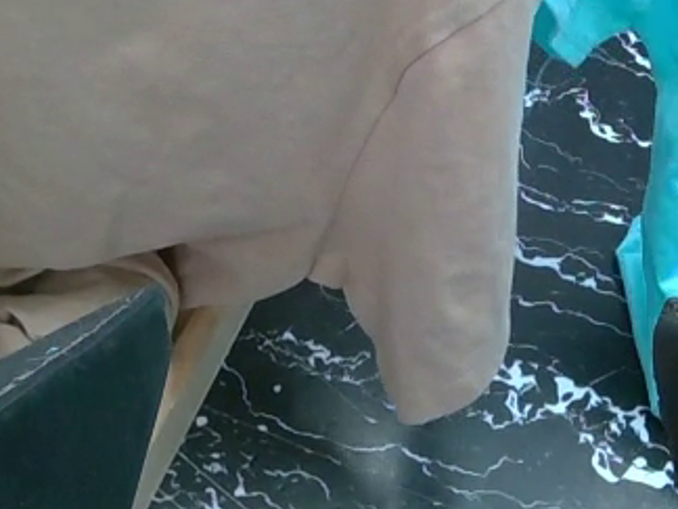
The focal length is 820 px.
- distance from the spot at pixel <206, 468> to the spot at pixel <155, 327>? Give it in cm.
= 35.7
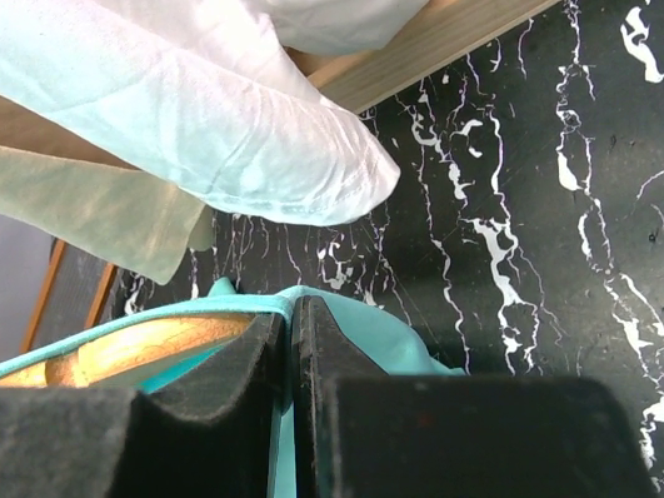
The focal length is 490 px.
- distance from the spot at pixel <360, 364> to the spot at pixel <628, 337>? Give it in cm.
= 23.4
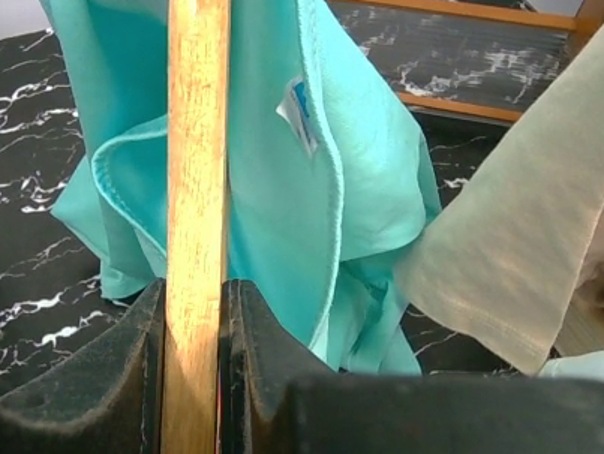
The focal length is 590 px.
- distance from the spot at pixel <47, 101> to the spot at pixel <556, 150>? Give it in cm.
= 53.8
